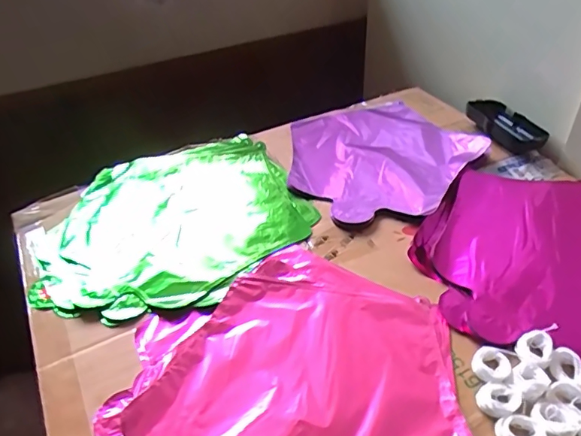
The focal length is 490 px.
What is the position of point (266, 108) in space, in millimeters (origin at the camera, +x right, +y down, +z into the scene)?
(-65, -296, 1319)

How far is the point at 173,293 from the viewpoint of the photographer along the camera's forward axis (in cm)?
43.8

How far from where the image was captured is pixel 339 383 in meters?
0.362

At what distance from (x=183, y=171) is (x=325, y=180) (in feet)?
0.553

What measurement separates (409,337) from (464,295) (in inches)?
2.85

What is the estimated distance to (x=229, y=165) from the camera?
0.598 m

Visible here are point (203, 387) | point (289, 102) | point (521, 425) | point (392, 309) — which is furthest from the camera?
point (289, 102)

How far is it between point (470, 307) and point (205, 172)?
327 mm

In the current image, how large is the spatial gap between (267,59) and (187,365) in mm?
929

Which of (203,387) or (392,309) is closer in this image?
(203,387)

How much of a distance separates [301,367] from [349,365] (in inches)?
1.47

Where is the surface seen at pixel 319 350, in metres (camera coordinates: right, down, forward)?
(0.023, 0.104, 0.384)

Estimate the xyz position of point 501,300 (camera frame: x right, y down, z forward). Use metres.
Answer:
(0.180, 0.070, 0.417)

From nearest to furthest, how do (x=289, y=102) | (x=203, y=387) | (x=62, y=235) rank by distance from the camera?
(x=203, y=387) < (x=62, y=235) < (x=289, y=102)

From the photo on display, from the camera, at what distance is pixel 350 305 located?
0.417 meters

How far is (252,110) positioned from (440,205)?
91.0 centimetres

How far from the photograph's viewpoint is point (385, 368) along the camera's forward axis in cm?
37.0

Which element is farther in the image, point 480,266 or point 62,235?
point 62,235

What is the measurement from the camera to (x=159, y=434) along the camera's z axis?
1.112 feet

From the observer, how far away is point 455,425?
0.333 meters

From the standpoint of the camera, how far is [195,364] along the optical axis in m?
0.382

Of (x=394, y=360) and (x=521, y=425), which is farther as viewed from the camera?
(x=394, y=360)

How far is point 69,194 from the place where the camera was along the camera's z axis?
23.17 inches
